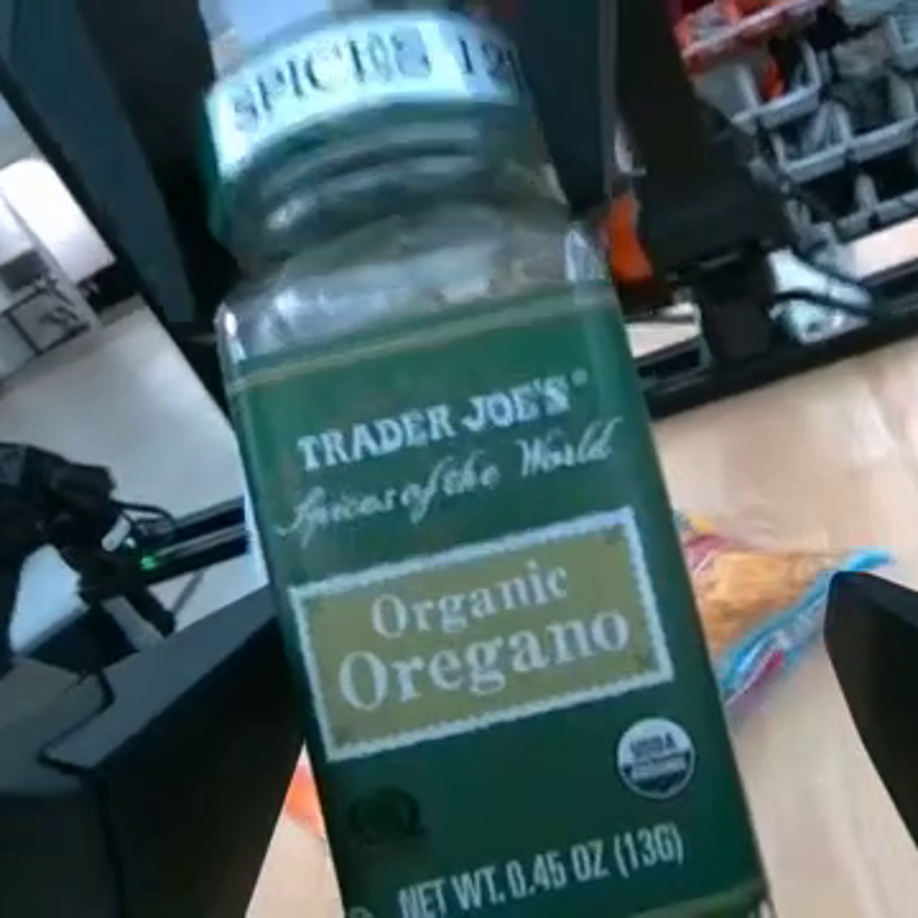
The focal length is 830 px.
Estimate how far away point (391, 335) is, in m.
0.082
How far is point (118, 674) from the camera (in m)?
0.074
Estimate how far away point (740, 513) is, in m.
0.459
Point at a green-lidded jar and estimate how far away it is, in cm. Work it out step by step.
Pixel: (531, 794)
Endpoints: (256, 518), (650, 422)
Size in pixels = √((650 - 256)² + (518 - 422)²) = 406 px
Real size ≈ 4.0 cm
Depth = focal length · real size / size in pixels = 830 · 4.0 / 406 = 8.2 cm
